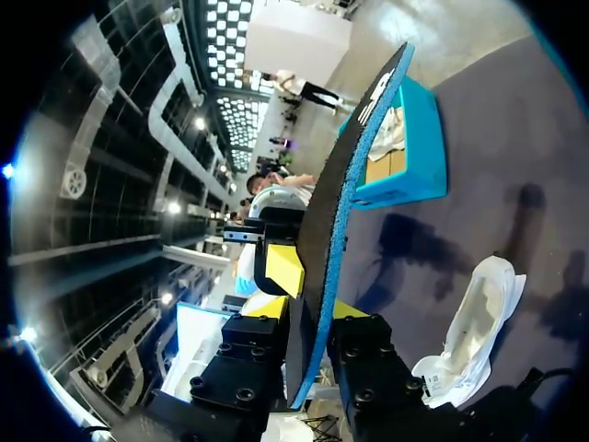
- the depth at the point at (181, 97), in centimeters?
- Roughly 413 centimeters from the viewpoint.
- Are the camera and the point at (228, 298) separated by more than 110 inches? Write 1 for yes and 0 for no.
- 1
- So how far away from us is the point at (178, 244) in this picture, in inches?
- Looks like 234 inches.
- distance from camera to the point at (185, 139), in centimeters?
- Approximately 518 centimeters.
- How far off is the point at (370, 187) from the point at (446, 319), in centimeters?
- I get 33 centimeters.
